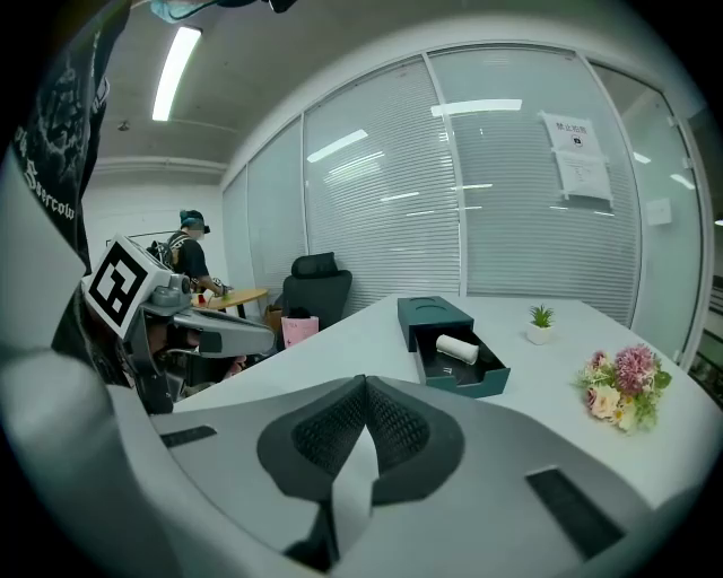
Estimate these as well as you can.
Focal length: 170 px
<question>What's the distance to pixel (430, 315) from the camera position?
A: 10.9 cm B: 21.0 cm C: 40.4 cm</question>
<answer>C</answer>
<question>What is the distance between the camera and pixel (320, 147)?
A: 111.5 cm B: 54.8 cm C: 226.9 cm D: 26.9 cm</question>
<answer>A</answer>
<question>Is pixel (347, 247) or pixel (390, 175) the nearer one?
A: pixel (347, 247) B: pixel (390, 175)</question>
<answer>B</answer>
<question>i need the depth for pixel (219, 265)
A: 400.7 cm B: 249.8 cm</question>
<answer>B</answer>
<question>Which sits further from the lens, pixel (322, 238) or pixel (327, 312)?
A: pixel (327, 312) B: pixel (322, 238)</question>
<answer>B</answer>
